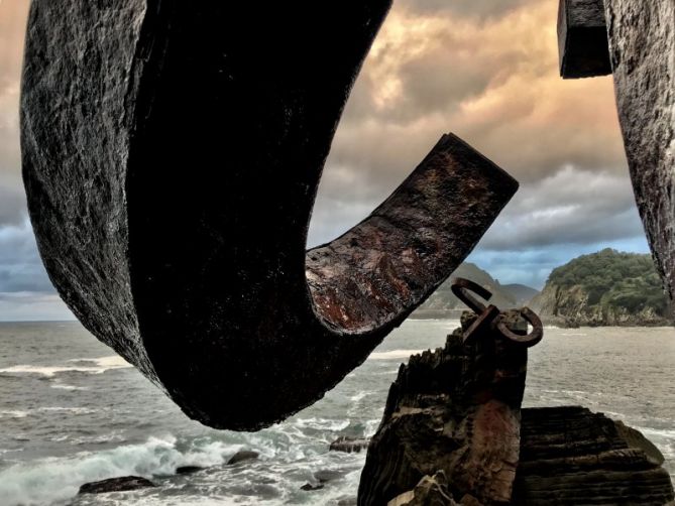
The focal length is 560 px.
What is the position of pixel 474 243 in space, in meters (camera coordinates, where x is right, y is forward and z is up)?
(0.54, 2.19, 0.04)

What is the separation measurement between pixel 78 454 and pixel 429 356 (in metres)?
14.7

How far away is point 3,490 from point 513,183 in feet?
54.0

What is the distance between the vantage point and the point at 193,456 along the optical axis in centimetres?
1666

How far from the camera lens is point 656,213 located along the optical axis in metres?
0.93

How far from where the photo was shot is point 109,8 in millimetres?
788

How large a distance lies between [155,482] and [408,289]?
14.5 metres

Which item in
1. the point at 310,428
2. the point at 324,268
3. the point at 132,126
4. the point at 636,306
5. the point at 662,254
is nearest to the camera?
the point at 132,126

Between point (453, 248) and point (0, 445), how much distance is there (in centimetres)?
2182

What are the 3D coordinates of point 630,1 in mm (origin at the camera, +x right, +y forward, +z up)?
(499, 950, 429)

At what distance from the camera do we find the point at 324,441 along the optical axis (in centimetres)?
1792

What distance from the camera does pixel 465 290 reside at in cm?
390

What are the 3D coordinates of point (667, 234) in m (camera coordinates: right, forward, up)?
(0.52, 0.88, 0.03)

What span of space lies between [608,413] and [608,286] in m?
63.7

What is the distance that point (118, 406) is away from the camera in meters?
25.6

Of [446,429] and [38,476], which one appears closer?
[446,429]

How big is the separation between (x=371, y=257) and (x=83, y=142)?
1320mm

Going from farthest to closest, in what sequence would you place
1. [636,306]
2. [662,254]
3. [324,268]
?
[636,306] > [324,268] > [662,254]

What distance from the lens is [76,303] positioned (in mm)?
1245

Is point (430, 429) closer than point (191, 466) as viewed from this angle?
Yes

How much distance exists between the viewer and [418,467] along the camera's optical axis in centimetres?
622

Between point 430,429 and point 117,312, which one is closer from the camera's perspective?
point 117,312

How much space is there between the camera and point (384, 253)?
82.5 inches
